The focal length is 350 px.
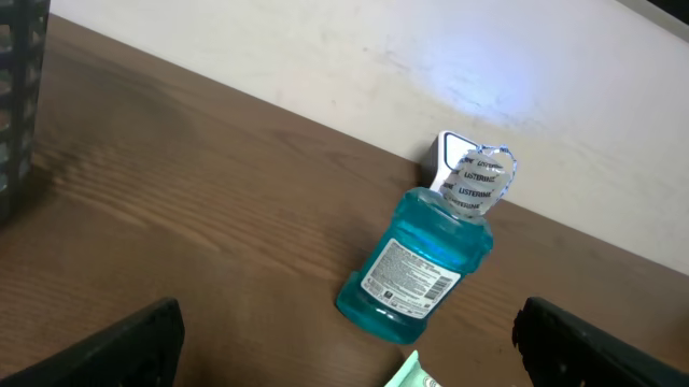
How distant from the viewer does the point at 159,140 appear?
0.390 m

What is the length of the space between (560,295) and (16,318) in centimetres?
57.3

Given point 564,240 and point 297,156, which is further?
point 564,240

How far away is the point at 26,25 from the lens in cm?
16.6

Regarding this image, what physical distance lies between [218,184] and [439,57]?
39.5cm

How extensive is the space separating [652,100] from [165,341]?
776mm

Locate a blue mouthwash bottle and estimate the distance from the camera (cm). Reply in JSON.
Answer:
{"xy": [423, 263], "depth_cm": 24.9}

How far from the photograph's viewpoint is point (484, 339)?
1.160ft

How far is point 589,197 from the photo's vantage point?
0.689m

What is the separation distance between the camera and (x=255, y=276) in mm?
298

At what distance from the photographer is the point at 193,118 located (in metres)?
0.455

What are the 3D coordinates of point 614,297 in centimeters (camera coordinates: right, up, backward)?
(42.5, -16.4, -55.1)

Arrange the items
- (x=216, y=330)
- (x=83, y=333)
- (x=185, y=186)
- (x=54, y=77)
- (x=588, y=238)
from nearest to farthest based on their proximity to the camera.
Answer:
(x=83, y=333)
(x=216, y=330)
(x=185, y=186)
(x=54, y=77)
(x=588, y=238)

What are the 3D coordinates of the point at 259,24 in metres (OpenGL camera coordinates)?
(-0.133, 0.260, -0.531)

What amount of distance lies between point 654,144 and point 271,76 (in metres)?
0.690

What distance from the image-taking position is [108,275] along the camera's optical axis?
247 mm

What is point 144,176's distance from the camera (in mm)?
338

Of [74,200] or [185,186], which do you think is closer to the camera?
[74,200]
